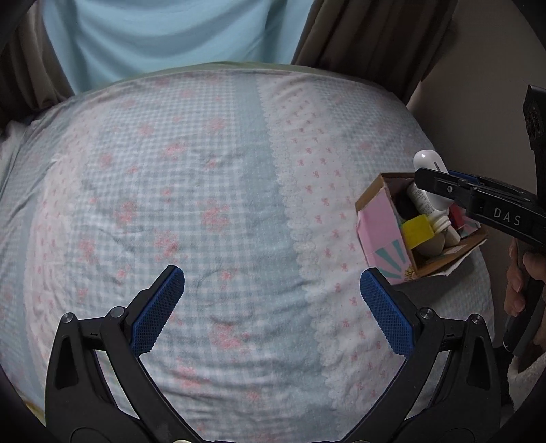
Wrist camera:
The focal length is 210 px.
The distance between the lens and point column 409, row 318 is 6 centimetres.
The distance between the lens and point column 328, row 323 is 28 centimetres.
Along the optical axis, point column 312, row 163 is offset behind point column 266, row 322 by 15 centimetres.
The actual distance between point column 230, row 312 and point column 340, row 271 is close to 19 centimetres.
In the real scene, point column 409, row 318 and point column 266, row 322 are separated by 25 centimetres, point to point.
